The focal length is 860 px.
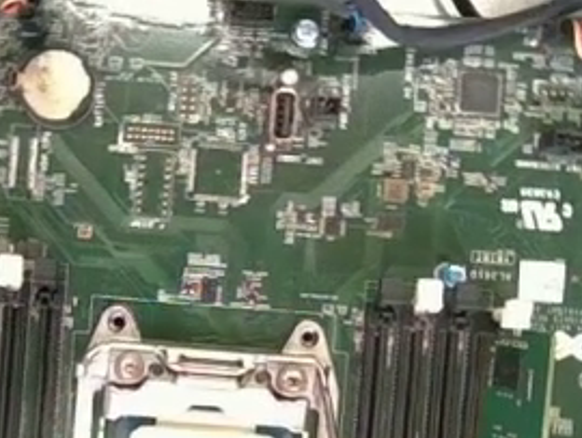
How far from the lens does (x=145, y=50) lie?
25.1cm

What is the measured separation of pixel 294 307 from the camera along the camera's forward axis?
0.821ft

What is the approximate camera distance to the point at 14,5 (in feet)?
0.749

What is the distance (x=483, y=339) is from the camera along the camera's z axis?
0.249 meters

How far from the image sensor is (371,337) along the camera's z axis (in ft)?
0.811

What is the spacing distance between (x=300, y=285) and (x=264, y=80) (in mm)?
60

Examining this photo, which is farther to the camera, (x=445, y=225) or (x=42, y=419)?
(x=445, y=225)

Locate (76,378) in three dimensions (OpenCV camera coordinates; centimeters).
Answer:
(-6.2, 4.6, 24.0)

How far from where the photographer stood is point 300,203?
0.253m

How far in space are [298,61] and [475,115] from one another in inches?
2.11

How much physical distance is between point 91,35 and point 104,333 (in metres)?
0.087

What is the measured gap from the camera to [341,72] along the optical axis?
0.846 ft

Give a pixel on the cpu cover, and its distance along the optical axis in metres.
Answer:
(205, 393), 0.238 metres

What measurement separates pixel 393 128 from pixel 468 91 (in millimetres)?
24

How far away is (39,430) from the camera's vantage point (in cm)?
23.5

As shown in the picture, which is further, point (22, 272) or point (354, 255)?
point (354, 255)

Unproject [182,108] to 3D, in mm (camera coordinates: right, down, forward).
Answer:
(-32, -32, 251)
